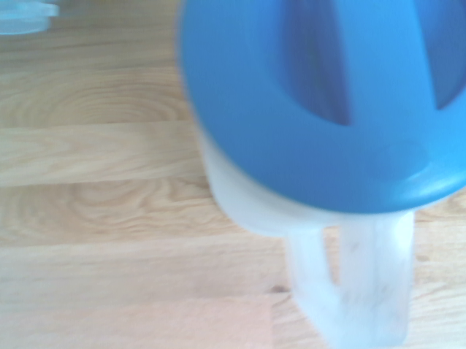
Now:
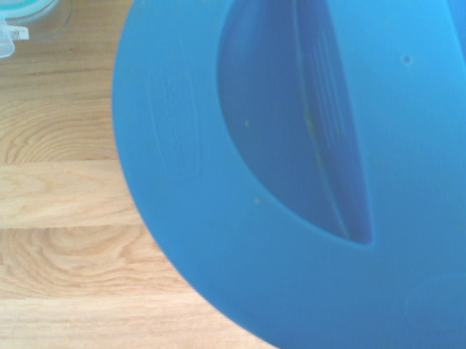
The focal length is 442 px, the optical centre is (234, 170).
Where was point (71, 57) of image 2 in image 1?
[92, 32]
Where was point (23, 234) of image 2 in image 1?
[53, 188]
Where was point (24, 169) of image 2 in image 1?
[53, 131]
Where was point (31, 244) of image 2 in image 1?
[61, 197]
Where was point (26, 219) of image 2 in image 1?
[56, 175]
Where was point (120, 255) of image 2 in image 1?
[140, 206]
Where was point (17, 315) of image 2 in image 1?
[49, 259]
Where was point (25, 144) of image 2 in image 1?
[53, 109]
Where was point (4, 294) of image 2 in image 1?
[38, 241]
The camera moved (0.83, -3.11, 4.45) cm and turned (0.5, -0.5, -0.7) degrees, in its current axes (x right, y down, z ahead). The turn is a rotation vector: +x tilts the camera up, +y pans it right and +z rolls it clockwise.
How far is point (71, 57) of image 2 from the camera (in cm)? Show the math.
Same point in image 1: (92, 32)
Lens distortion: small
Without the rotation = (92, 32) rotated by (-0.5, 0.5, 0.7) degrees = (98, 35)
Shift in x = 98 - 71 = 27 px
Pixels from centre = 98 - 234 = -136 px
Depth = (focal length * move right - pixels from centre * move ahead) / shift = (442 * 0.83 - (-136) * 4.45) / 27 = (366.86 - (-605.2)) / 27 = 972.06 / 27 = 36.0 cm
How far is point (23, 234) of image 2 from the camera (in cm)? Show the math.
Same point in image 1: (53, 188)
Lens distortion: small
Without the rotation = (53, 188) rotated by (-0.5, 0.5, 0.7) degrees = (57, 190)
Shift in y = 190 - 234 = -44 px
Pixels from centre = 190 - 170 = 20 px
Depth = (focal length * move down - pixels from centre * move ahead) / shift = (442 * (-3.11) - 20 * 4.45) / (-44) = (-1374.62 - 89) / (-44) = -1463.62 / (-44) = 33.3 cm
